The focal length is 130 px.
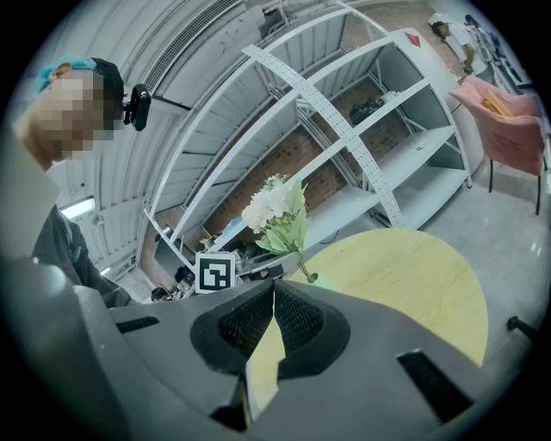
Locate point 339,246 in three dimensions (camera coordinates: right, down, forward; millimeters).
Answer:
(250, 112, 477)

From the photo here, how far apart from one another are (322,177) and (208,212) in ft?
5.06

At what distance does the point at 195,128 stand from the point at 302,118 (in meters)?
1.00

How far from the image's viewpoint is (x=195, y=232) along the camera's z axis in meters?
1.98

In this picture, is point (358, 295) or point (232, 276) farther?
point (358, 295)

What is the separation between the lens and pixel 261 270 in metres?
0.21

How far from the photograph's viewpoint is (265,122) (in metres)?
0.70

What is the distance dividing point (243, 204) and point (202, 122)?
40.86 inches

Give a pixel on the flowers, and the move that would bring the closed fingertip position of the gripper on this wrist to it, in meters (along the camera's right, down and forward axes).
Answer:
(276, 210), offset (0.008, -0.066, 0.117)

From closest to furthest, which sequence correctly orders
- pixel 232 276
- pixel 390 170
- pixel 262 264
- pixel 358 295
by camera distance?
pixel 232 276 → pixel 262 264 → pixel 358 295 → pixel 390 170

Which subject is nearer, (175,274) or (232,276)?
(232,276)

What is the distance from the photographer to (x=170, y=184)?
3.711 feet

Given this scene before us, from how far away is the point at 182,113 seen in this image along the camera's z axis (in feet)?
4.04

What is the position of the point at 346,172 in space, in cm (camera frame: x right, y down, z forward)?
(73.4, -47.7, 122.4)

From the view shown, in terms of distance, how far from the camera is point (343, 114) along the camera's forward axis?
41.95 inches

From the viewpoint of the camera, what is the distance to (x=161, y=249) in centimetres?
172.5

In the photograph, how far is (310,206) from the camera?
58.92 inches

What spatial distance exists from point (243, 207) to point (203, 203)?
0.58m
